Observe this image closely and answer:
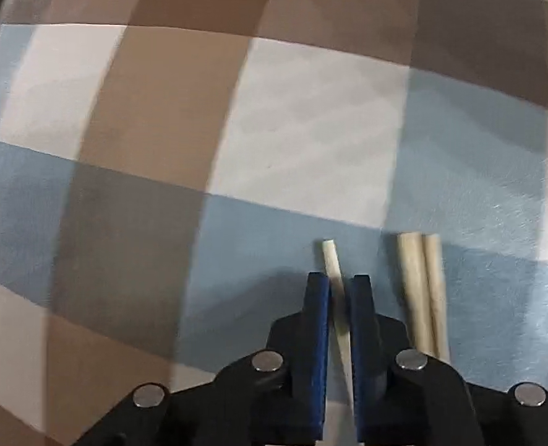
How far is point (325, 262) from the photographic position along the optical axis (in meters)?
0.122

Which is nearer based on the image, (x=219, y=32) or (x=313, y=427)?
(x=313, y=427)

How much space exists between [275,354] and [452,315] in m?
0.069

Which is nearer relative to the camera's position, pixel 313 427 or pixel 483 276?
pixel 313 427

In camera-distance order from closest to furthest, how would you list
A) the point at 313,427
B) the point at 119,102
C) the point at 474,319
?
the point at 313,427
the point at 474,319
the point at 119,102

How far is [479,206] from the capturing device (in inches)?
4.64

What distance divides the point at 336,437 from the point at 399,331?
0.180ft

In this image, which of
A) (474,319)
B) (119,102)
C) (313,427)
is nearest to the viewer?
(313,427)

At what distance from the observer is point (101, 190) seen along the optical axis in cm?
13.4

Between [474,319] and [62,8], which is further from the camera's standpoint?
[62,8]

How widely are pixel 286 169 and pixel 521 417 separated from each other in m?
0.100

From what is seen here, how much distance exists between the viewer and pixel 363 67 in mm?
127

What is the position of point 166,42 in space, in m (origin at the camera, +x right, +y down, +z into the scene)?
(-0.045, -0.070, 0.137)

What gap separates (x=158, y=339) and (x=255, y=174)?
6.7 centimetres

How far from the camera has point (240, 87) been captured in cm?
13.1

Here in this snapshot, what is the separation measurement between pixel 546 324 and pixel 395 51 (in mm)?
118

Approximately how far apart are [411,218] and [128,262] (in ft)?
0.327

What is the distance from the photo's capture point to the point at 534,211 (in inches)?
4.53

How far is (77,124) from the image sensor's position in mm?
138

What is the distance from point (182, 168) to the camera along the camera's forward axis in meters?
0.131

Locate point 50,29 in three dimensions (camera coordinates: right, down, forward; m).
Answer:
(-0.114, -0.089, 0.146)

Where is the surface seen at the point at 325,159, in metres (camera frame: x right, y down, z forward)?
(0.017, -0.021, 0.125)

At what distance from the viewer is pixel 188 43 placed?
0.135 metres
